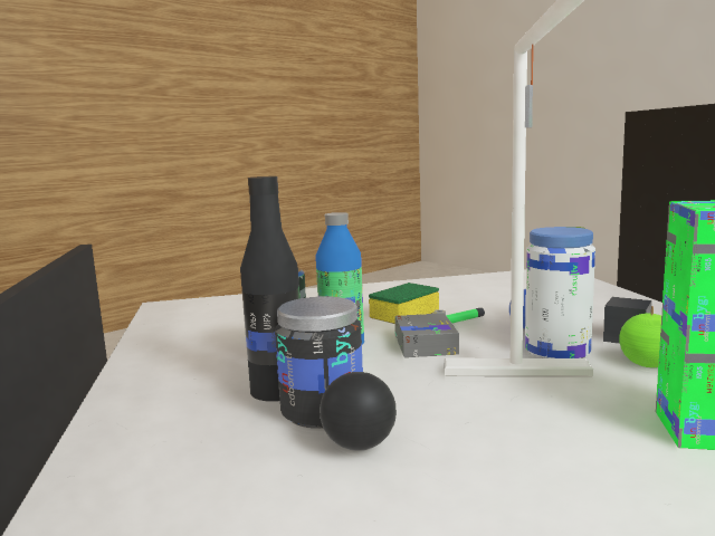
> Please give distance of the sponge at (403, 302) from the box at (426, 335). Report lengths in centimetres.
14.0cm
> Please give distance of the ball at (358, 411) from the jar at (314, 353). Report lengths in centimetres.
7.7cm
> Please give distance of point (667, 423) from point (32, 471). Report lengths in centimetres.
67.2cm
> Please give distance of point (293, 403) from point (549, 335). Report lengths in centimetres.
31.6cm
